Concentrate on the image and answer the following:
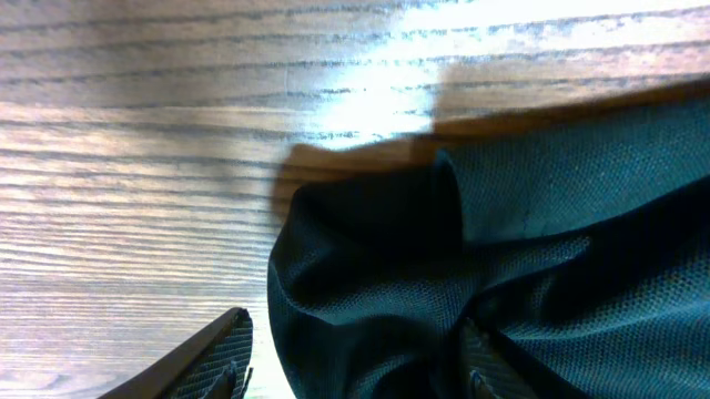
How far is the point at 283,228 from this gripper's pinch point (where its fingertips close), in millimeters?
33

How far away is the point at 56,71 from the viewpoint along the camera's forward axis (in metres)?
0.08

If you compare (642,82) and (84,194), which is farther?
(84,194)

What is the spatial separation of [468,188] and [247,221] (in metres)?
0.07

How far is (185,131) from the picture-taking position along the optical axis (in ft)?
0.29

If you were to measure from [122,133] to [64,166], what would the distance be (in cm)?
2.3

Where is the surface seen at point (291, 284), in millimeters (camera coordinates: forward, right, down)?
(95, -17, 22)

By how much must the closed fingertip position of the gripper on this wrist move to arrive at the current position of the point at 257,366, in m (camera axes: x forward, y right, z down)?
(0.089, -0.050, 0.051)

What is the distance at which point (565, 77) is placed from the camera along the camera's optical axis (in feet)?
0.26

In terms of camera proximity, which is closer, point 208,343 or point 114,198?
point 208,343

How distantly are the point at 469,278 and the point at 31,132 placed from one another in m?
0.11

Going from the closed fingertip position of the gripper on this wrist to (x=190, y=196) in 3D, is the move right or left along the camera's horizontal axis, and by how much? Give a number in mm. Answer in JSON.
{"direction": "left", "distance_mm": 47}

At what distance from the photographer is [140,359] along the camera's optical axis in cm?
18.2

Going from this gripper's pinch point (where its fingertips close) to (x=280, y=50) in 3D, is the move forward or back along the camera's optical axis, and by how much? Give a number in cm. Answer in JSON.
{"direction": "back", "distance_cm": 2.1}

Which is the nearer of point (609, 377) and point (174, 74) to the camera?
point (174, 74)

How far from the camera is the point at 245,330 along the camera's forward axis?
0.09 meters

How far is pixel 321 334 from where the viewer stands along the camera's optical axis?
107mm

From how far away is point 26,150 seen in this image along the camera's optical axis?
93 millimetres

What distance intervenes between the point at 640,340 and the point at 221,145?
4.78 inches

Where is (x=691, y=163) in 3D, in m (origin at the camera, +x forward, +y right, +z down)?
(0.078, 0.073, -0.008)

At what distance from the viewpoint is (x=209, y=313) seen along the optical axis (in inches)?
5.84

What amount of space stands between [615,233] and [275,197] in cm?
8.9

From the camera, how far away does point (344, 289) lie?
0.09 metres

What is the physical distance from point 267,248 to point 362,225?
3.9cm

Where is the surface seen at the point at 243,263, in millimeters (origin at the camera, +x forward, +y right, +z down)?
(125, -39, 22)
